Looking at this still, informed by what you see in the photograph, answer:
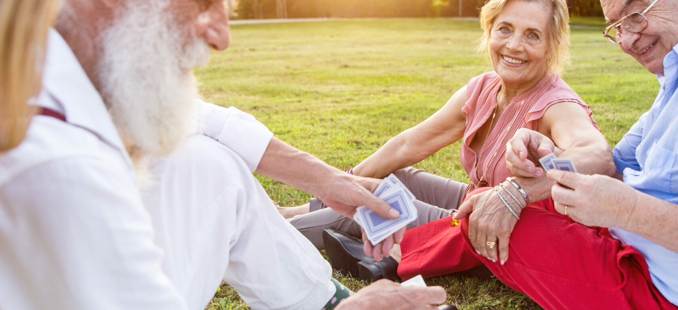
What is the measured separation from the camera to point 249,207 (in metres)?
2.14

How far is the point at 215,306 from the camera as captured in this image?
9.69 ft

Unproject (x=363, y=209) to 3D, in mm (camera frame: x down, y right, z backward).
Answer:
(227, 104, -2525)

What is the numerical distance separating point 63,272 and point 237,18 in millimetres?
43680

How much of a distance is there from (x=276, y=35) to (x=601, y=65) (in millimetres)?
15674

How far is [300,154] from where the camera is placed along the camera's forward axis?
8.43 ft

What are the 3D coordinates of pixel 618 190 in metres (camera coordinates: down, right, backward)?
(0.12, 0.91, -1.89)

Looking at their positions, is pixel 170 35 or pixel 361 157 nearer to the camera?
pixel 170 35

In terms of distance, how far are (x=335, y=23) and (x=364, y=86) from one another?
26.1 meters

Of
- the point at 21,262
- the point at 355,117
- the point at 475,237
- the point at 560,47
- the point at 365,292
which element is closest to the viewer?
the point at 21,262

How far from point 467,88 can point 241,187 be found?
1952mm

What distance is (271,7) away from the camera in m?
43.4

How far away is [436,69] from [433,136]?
32.9 feet

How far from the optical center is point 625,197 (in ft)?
6.16

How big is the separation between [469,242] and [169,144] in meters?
1.46

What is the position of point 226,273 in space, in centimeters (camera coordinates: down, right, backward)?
(42, -40, -224)

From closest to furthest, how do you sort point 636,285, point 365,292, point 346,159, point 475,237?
point 365,292 < point 636,285 < point 475,237 < point 346,159

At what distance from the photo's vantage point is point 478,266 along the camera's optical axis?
311 centimetres

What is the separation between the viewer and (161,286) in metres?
1.23

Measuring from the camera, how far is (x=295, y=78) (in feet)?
39.8

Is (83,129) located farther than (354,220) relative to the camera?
No

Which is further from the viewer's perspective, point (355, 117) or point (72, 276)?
point (355, 117)

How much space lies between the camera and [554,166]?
2240 mm
